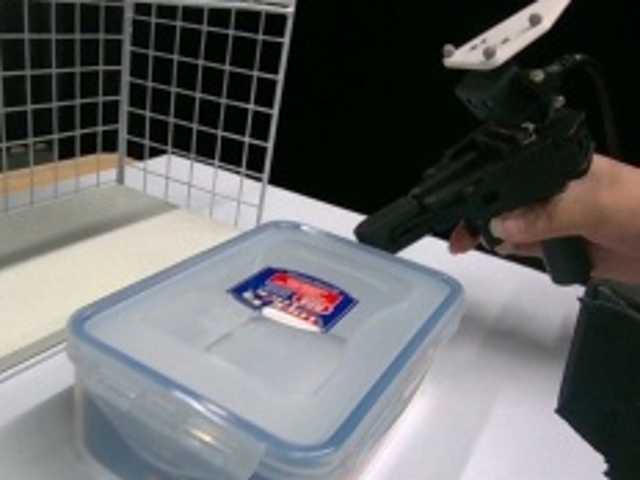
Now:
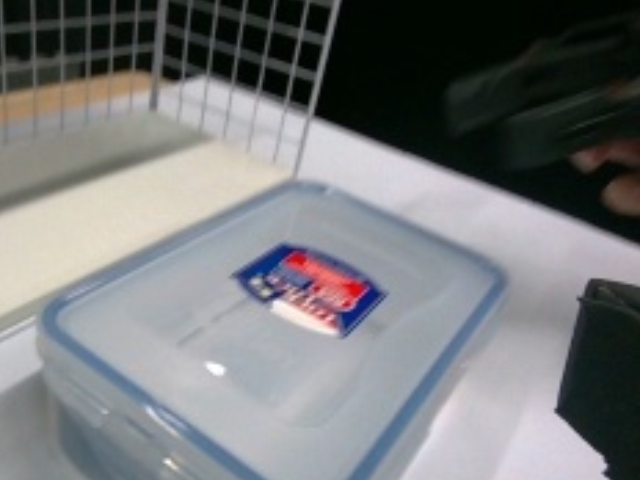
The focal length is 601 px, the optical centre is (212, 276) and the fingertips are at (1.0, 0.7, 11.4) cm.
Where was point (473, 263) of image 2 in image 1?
[430, 276]
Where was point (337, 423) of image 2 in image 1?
[326, 393]
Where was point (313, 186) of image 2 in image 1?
[289, 224]
